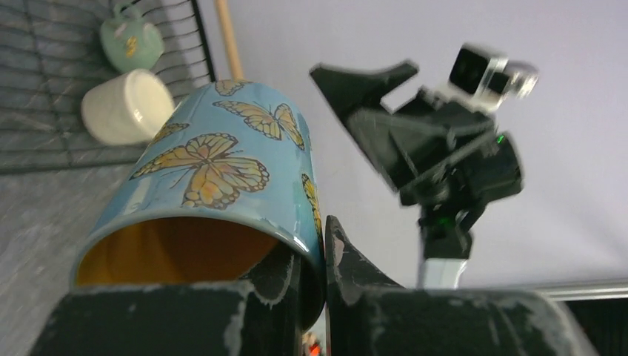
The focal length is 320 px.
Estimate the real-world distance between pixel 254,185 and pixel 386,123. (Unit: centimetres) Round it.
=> 16 centimetres.
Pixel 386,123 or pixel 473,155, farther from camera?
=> Pixel 473,155.
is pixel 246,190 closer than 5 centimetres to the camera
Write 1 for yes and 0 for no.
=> 0
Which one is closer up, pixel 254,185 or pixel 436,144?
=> Pixel 254,185.
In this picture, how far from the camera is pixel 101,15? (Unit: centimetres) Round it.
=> 54 centimetres.
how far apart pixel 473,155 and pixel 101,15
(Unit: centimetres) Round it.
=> 63 centimetres.
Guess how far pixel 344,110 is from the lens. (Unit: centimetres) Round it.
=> 33 centimetres.
